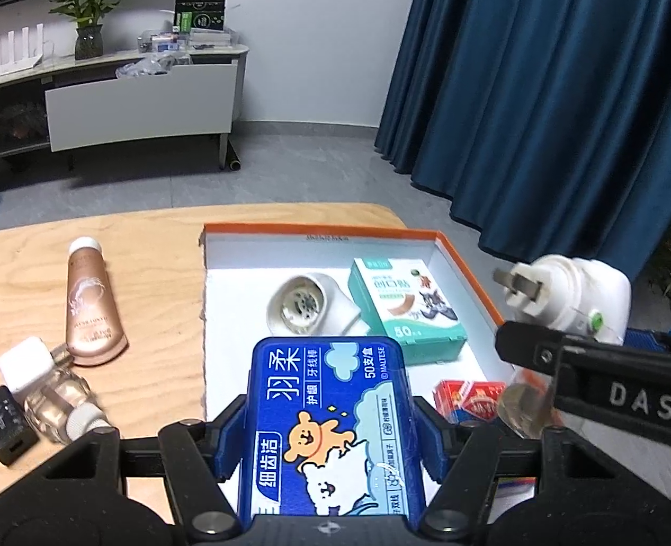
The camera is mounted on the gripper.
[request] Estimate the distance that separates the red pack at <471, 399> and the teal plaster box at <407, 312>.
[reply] 8 centimeters.
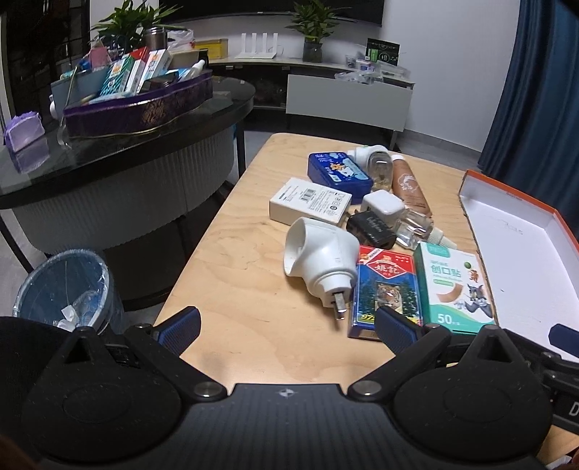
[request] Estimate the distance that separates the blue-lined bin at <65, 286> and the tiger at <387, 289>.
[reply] 55 centimeters.
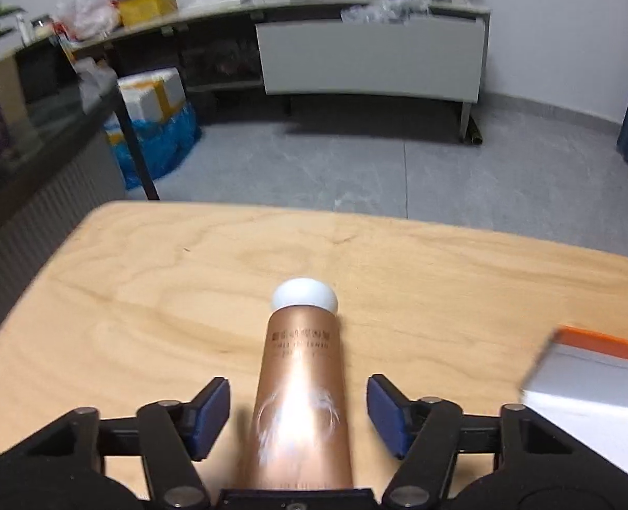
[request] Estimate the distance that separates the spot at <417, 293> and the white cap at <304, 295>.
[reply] 7 centimeters.
